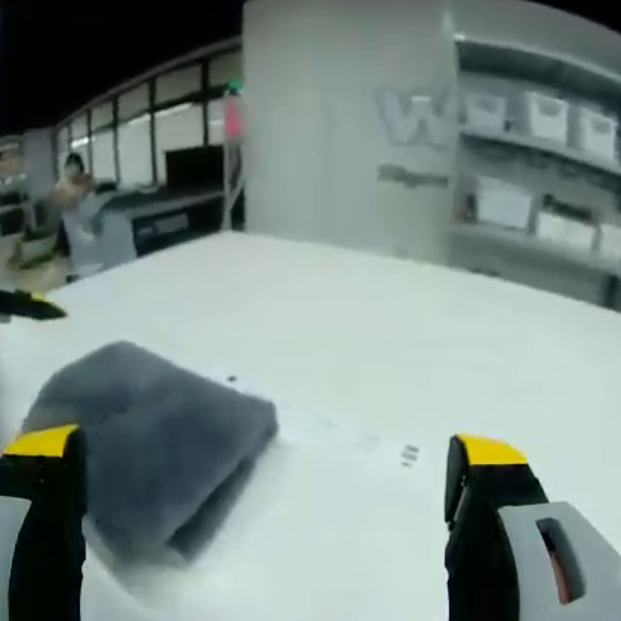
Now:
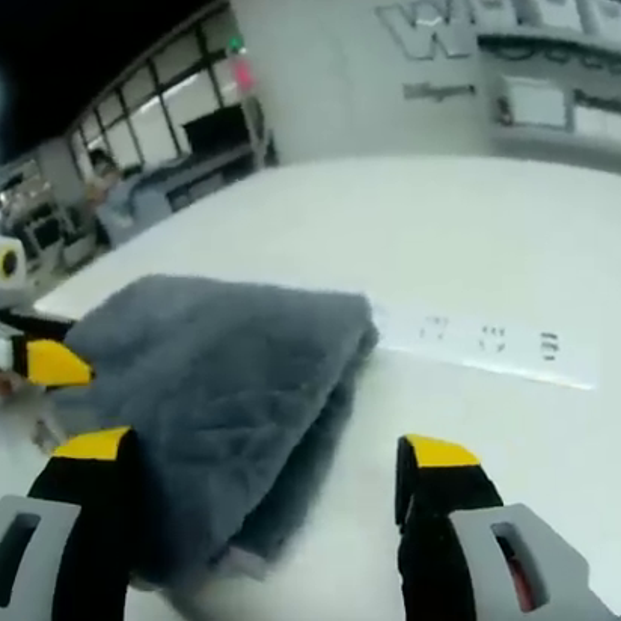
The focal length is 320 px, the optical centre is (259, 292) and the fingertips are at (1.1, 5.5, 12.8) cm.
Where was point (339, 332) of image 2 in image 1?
[249, 428]
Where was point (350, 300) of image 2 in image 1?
[263, 404]
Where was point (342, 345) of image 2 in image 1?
[249, 437]
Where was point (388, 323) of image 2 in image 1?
[290, 417]
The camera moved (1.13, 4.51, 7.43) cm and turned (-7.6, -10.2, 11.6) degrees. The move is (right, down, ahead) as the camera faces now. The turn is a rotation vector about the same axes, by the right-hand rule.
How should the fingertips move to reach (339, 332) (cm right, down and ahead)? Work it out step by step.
Match in image 1: (249, 428)
Lens distortion: too large to triangulate
Depth by eye ≈ 15.2 cm
Right of the camera = (x − centre x) × depth / focal length = (339 − 259) × 15.2 / 320 = 3.8 cm
Down from the camera = (y − centre y) × depth / focal length = (332 − 292) × 15.2 / 320 = 1.9 cm
Offset = (right, down, depth) − fingertips = (3.8, 1.9, 15.2) − (1.1, 5.5, 12.8) = (2.7, -3.6, 2.4) cm
If I closed now, would that point be between the fingertips? no
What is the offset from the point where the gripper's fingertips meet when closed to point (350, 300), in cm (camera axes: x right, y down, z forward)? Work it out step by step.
Match in image 1: (263, 404)
Lens distortion: too large to triangulate
Depth by eye ≈ 17.2 cm
Right of the camera = (x − centre x) × depth / focal length = (350 − 259) × 17.2 / 320 = 4.9 cm
Down from the camera = (y − centre y) × depth / focal length = (300 − 292) × 17.2 / 320 = 0.4 cm
Offset = (right, down, depth) − fingertips = (4.9, 0.4, 17.2) − (1.1, 5.5, 12.8) = (3.8, -5.1, 4.4) cm
If I closed now, would that point be between the fingertips? no
